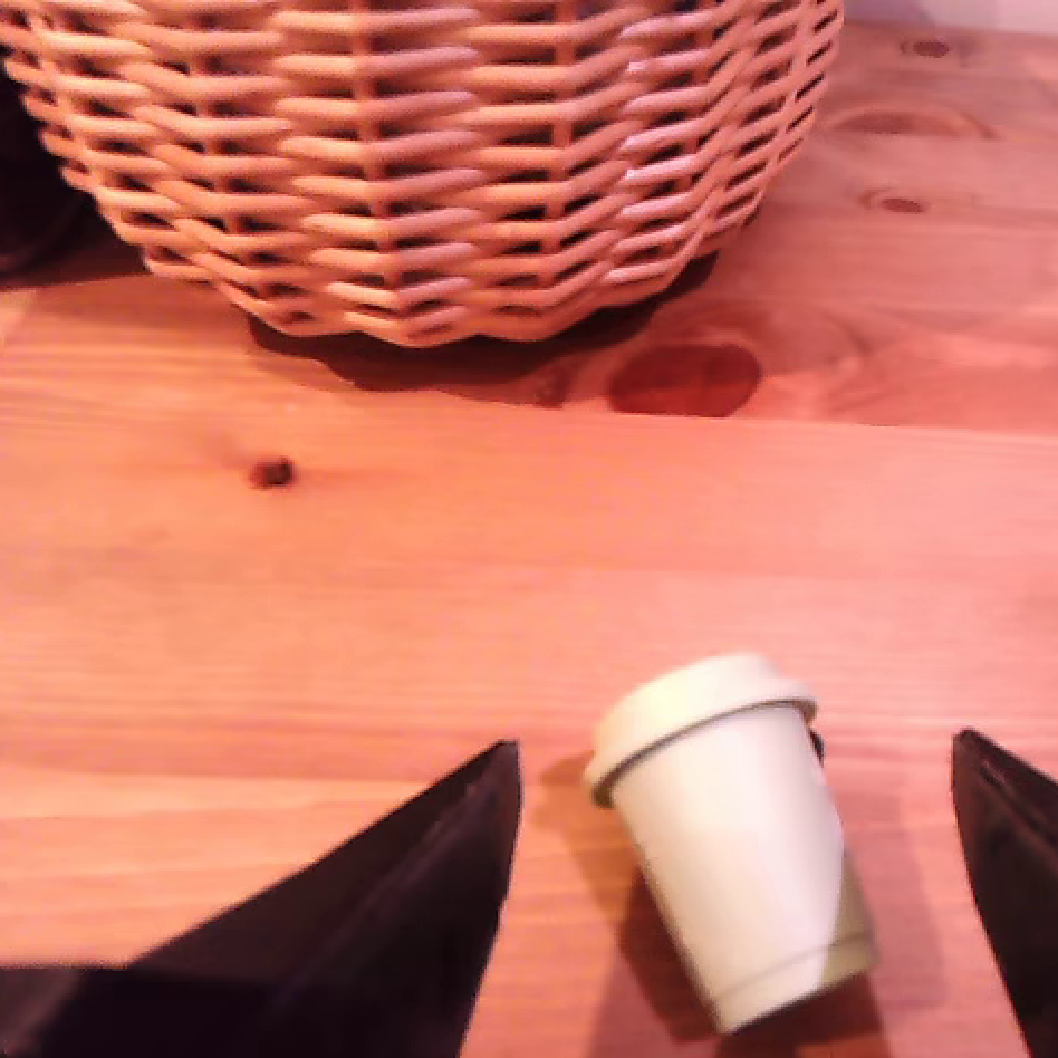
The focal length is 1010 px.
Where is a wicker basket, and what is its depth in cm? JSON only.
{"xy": [414, 172], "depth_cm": 18.2}
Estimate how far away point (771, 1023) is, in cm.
14.3
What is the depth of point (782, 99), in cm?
22.3
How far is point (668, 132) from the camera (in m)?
0.196
